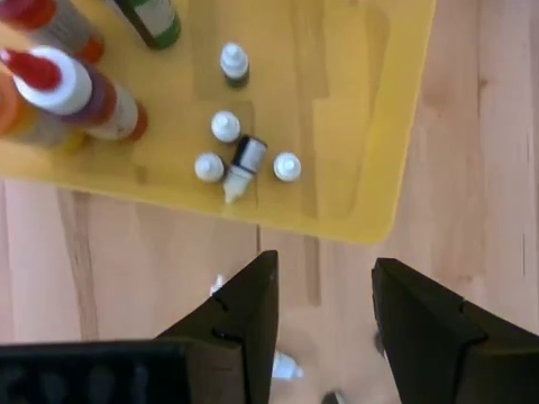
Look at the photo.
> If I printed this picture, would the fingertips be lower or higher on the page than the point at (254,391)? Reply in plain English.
In the picture, the fingertips appear higher than the point at (254,391).
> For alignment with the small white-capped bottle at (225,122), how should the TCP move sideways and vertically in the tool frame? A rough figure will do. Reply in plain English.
Translate 0.05 metres to the left and 0.03 metres up.
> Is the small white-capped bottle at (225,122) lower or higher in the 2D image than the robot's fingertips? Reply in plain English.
The small white-capped bottle at (225,122) is higher in the 2D image.
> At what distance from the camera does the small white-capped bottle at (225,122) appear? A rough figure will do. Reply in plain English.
0.22 metres from the camera.
